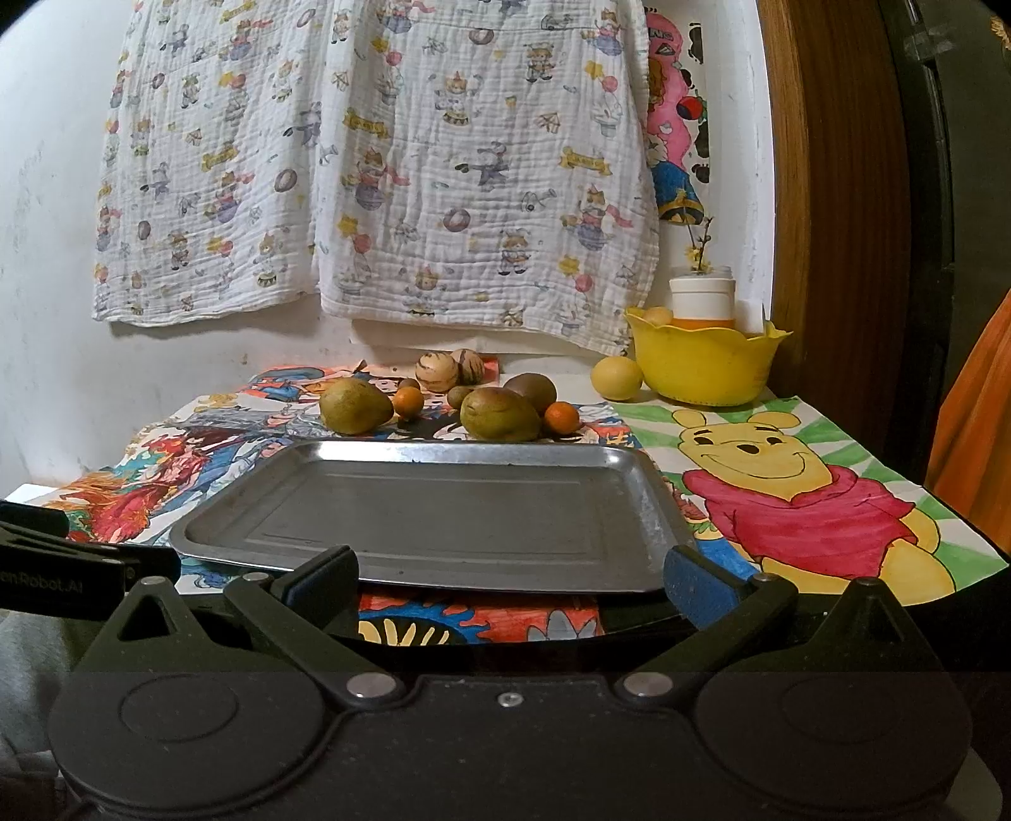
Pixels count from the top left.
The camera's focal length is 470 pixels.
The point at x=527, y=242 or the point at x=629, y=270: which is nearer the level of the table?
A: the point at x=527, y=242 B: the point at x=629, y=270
B
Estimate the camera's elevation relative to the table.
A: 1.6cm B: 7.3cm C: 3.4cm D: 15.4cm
D
